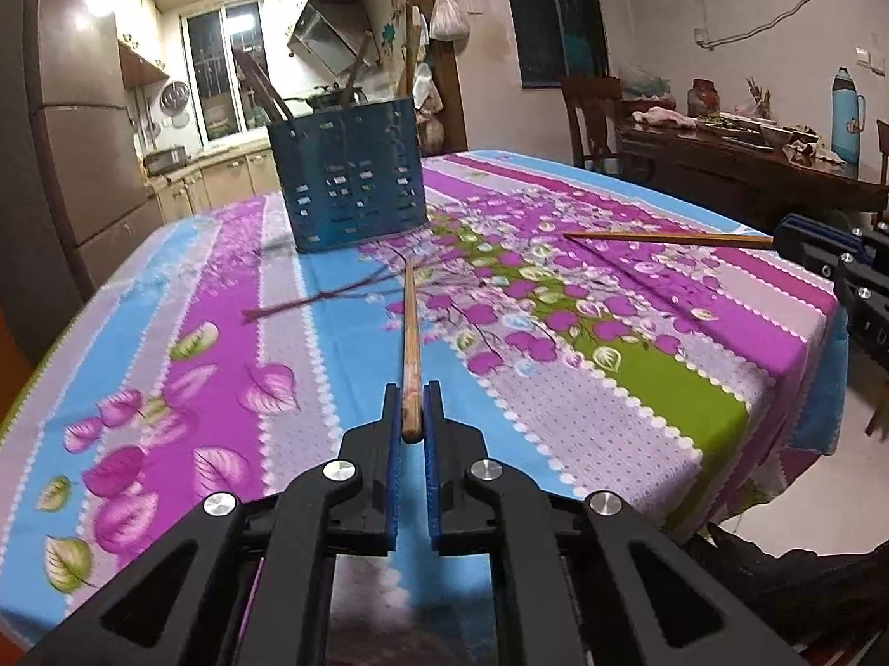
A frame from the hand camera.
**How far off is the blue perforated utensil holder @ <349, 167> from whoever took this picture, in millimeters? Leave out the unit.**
365

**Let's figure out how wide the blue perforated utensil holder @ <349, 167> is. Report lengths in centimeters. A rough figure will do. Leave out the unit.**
14

